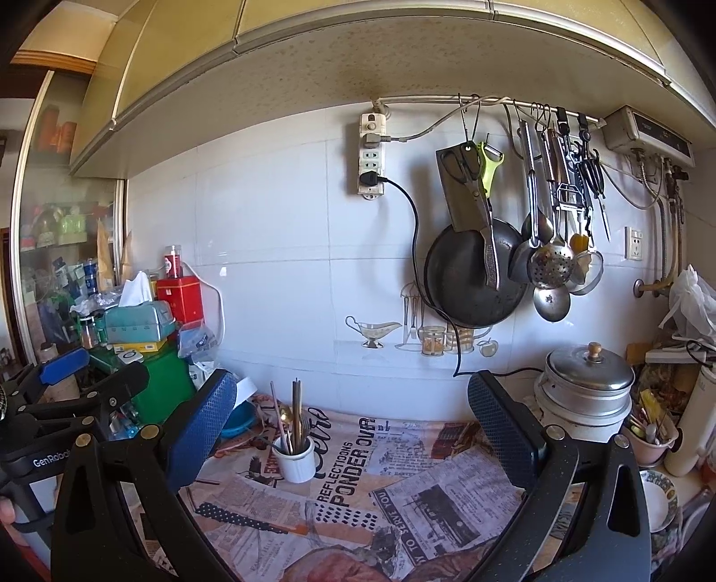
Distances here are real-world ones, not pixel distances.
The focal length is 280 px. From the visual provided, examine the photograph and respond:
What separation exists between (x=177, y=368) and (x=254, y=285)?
12.72 inches

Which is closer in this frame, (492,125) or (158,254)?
(492,125)

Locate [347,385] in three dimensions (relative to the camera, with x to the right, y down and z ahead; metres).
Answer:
(-0.007, 0.235, 0.699)

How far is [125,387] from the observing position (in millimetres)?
110

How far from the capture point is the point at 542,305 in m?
0.477

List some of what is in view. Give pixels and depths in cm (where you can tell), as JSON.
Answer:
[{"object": "lidded steel pot", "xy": [586, 389]}, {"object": "white cup", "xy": [295, 461], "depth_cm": 48.6}, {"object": "power strip", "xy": [371, 157], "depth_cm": 54.0}, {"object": "newspaper-print cloth", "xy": [358, 448], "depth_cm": 62.8}, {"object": "wall rail", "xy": [492, 100], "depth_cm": 40.7}]

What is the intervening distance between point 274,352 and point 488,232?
1.989 feet

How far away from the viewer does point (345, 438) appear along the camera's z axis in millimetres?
671

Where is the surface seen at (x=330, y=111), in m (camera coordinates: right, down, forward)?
(-0.050, -0.455, 0.571)

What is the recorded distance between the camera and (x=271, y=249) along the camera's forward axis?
67.9 cm

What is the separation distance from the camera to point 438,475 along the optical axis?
50.9 cm

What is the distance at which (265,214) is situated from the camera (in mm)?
665

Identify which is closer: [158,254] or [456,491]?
[456,491]

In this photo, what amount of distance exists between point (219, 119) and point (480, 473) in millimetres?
1067

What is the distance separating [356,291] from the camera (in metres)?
0.645

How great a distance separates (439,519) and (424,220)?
62.7cm

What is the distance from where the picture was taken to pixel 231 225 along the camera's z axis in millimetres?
695

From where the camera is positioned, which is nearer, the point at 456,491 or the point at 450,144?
the point at 456,491
